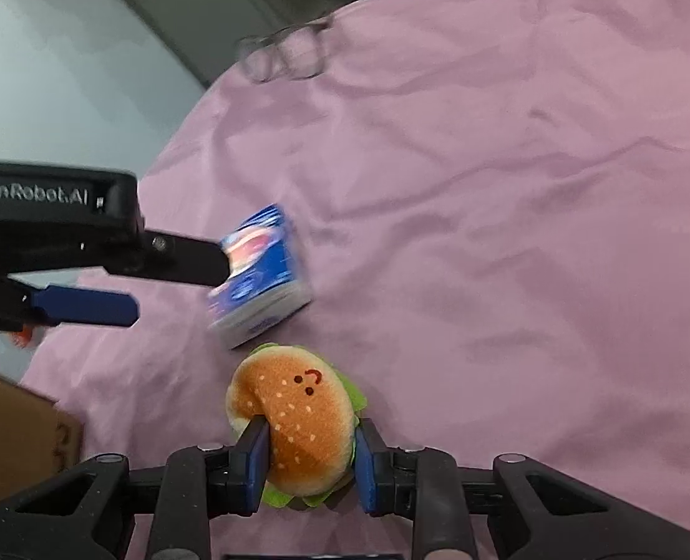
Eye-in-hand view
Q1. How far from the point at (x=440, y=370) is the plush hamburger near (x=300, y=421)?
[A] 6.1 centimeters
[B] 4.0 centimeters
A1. A

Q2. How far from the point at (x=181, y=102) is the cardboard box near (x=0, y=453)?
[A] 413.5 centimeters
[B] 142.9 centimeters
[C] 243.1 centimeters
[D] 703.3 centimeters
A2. B

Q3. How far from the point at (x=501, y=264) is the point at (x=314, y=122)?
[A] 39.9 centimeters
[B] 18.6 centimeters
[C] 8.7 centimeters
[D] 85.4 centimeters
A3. B

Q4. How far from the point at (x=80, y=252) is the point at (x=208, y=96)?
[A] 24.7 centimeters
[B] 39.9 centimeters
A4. B

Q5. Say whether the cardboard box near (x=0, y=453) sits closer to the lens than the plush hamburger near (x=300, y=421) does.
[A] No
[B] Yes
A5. A

